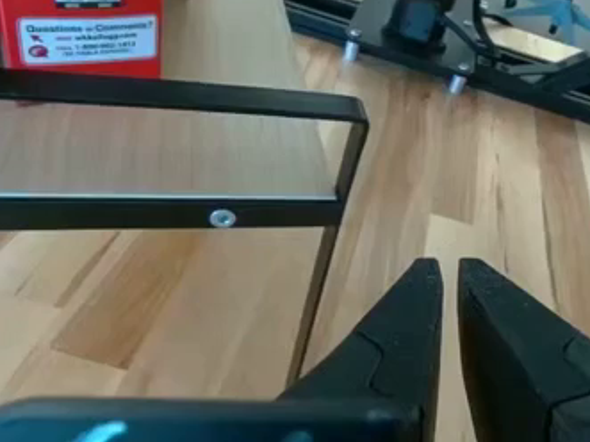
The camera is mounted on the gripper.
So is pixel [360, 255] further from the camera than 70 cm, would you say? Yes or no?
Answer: No.
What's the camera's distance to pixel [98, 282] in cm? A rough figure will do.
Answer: The camera sees pixel [98, 282] at a depth of 33 cm.
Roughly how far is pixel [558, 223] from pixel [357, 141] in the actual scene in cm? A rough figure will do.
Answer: As the crow flies, pixel [558, 223] to pixel [357, 141] is 32 cm.
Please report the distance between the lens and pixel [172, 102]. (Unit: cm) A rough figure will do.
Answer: Pixel [172, 102] has a depth from the camera of 15 cm.
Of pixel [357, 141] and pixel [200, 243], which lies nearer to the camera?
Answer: In the depth comparison of pixel [357, 141] and pixel [200, 243], the closer one is pixel [357, 141].
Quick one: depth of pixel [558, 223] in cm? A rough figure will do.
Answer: By my estimate, pixel [558, 223] is 42 cm from the camera.
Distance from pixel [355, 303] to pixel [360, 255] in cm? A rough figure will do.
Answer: A straight line from pixel [360, 255] to pixel [355, 303] would be 4 cm long.
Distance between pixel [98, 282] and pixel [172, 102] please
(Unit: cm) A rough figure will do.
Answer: The actual distance between pixel [98, 282] and pixel [172, 102] is close to 21 cm.
